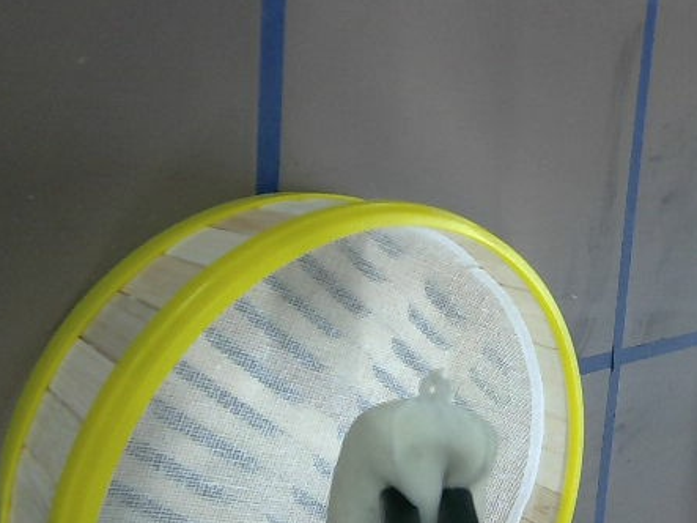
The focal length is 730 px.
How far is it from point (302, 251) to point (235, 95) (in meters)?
0.081

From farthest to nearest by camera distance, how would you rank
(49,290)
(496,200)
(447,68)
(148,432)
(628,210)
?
1. (628,210)
2. (496,200)
3. (447,68)
4. (49,290)
5. (148,432)

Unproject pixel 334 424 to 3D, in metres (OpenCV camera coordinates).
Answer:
(-0.005, 0.061, 0.274)

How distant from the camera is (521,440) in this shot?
0.967 ft

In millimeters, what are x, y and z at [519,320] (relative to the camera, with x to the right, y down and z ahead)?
(70, 24, 294)

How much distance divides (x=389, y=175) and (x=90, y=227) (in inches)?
4.96

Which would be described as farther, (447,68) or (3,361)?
(447,68)

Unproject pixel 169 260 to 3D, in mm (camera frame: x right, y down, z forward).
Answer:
(-58, 0, 237)

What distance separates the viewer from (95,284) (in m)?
0.244

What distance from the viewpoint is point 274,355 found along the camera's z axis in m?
0.255

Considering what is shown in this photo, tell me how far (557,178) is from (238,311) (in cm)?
20.8

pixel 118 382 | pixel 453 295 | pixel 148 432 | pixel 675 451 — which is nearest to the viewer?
pixel 118 382

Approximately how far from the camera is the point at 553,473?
0.961ft

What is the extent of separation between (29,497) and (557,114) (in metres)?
0.294

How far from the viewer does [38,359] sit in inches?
9.31

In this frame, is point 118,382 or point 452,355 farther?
point 452,355

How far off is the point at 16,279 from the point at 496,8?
23.5 cm

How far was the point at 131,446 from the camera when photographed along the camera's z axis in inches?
8.37

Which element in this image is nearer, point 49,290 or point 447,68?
point 49,290

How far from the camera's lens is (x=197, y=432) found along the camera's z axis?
0.228m

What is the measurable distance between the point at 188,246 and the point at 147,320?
0.044m

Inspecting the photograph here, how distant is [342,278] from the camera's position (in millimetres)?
266

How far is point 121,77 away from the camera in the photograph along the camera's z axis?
9.45 inches
